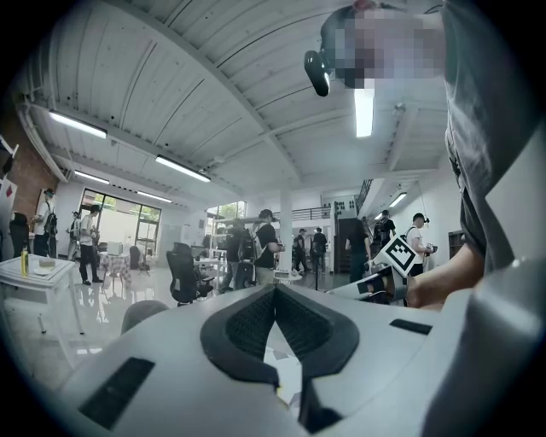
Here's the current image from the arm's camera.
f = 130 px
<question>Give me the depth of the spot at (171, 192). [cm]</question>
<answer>366.0 cm</answer>
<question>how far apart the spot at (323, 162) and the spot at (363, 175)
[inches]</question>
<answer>37.3 in</answer>
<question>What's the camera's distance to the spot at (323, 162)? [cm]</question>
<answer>251.8 cm</answer>
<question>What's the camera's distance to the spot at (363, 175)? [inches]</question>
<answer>96.4 in</answer>
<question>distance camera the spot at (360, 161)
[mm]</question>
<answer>2319 mm</answer>
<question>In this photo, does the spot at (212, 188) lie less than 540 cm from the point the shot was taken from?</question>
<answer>yes</answer>
